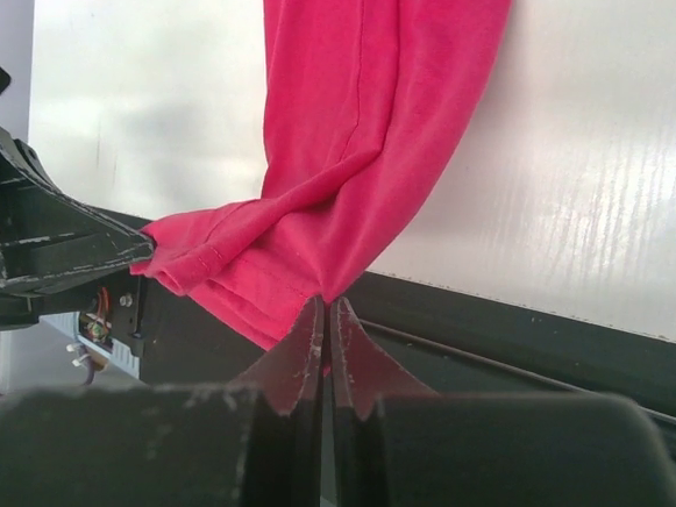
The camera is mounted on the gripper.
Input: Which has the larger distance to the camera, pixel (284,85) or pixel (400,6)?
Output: pixel (284,85)
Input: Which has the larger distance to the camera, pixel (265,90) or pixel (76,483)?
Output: pixel (265,90)
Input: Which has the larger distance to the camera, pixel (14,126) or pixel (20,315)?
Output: pixel (14,126)
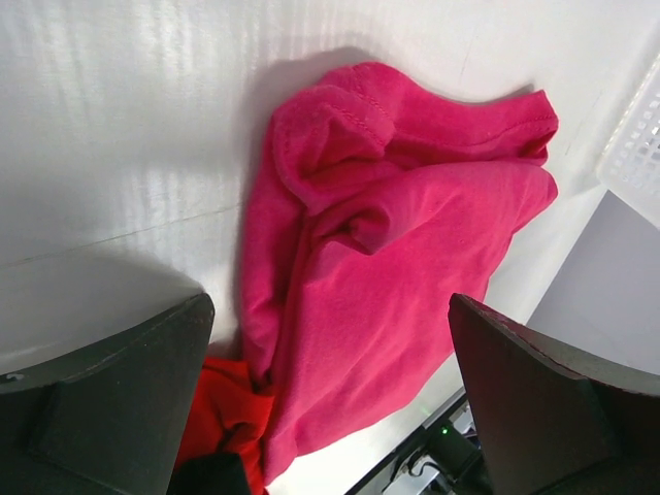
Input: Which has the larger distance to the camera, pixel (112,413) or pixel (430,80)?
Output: pixel (430,80)
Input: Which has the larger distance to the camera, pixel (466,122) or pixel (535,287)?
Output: pixel (535,287)
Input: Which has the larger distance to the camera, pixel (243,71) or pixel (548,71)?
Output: pixel (548,71)
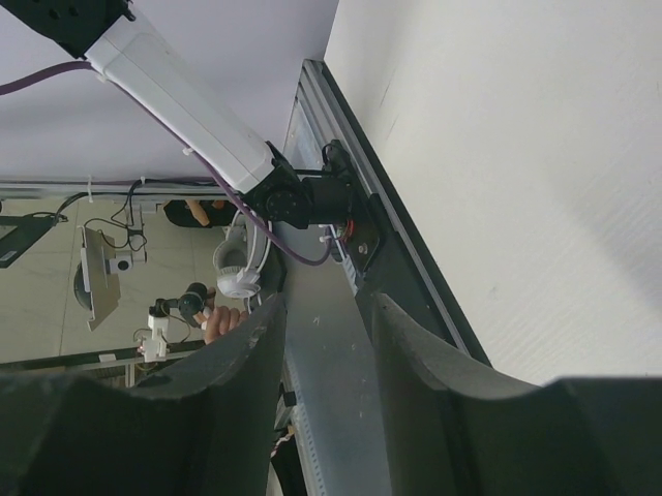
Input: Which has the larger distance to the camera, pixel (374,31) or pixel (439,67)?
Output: pixel (374,31)
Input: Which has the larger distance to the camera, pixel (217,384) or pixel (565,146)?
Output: pixel (565,146)
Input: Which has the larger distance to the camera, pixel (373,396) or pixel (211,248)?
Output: pixel (211,248)
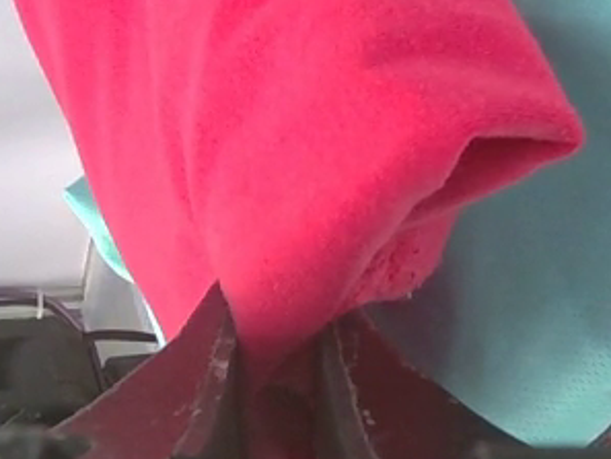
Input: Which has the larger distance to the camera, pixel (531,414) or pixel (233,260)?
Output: pixel (531,414)
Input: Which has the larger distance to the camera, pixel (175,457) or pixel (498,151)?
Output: pixel (498,151)
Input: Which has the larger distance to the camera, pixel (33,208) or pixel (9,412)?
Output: pixel (33,208)
